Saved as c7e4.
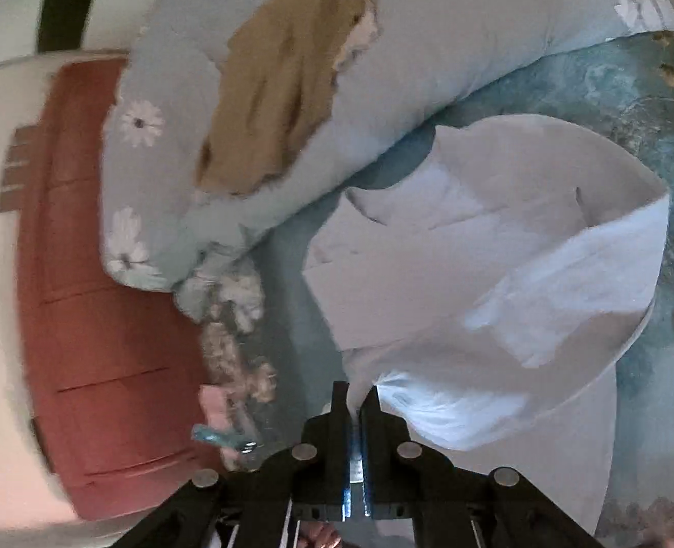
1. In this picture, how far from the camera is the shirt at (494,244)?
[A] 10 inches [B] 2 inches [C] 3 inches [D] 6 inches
[A]
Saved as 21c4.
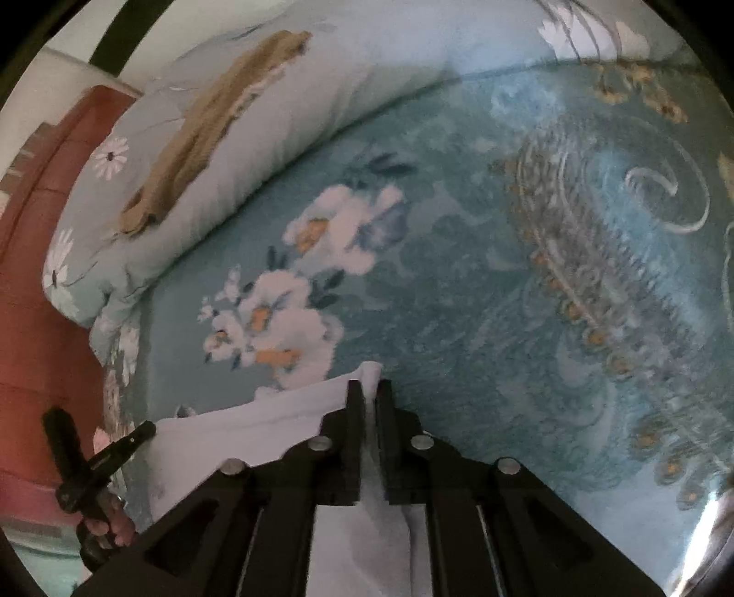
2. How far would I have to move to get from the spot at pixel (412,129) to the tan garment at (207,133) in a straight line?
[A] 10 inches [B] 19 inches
[A]
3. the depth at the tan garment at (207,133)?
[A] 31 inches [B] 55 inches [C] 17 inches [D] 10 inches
[D]
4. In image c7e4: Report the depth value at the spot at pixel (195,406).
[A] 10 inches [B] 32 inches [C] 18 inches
[B]
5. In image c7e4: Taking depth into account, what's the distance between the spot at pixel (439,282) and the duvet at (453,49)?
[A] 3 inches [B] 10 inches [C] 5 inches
[B]
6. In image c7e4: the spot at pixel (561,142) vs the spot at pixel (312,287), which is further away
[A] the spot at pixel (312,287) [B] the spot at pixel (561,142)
[A]
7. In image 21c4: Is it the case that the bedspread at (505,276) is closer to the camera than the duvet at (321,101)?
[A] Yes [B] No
[A]
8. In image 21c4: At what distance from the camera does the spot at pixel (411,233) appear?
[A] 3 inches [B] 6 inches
[B]
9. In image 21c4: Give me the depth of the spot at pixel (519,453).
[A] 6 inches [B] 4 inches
[B]
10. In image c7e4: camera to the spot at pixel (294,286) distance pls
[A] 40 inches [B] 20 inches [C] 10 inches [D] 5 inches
[B]
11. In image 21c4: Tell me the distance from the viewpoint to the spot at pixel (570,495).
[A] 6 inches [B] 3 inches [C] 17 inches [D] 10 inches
[B]
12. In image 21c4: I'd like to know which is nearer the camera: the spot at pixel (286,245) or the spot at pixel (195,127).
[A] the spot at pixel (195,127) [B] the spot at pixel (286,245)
[B]
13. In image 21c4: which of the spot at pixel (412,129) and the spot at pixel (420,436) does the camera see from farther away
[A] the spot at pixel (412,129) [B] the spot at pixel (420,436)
[A]
